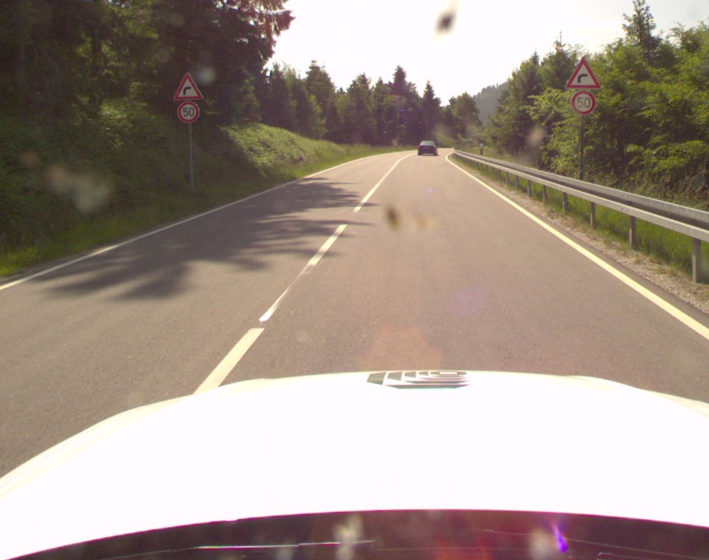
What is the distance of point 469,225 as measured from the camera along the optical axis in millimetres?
10334

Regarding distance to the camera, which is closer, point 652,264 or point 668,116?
point 652,264

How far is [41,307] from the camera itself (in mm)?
6507

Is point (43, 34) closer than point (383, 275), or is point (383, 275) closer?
point (383, 275)

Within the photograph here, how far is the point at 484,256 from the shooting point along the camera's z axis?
7.79m

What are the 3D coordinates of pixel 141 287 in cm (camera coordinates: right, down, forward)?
(-232, 3, 720)

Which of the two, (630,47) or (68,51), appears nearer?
(68,51)

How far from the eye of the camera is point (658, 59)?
2667 cm

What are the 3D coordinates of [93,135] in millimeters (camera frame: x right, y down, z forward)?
(-7577, -4228, 18200)

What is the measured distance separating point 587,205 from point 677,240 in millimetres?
4043

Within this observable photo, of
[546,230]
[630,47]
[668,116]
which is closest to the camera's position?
[546,230]

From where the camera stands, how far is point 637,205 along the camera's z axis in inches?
316

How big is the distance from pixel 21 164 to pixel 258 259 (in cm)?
854

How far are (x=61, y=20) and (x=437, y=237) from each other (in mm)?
15921

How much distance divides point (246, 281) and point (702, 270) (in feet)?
16.6

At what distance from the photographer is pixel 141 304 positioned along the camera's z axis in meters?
6.39

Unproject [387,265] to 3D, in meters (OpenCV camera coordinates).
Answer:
(0.42, -0.19, 7.38)

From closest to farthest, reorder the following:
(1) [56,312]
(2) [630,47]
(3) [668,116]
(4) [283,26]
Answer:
(1) [56,312]
(3) [668,116]
(2) [630,47]
(4) [283,26]

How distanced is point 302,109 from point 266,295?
5334 centimetres

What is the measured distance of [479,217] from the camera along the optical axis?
37.6ft

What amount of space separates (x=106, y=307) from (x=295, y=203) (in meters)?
9.22

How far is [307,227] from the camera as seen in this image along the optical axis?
10727 mm

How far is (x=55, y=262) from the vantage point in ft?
30.2
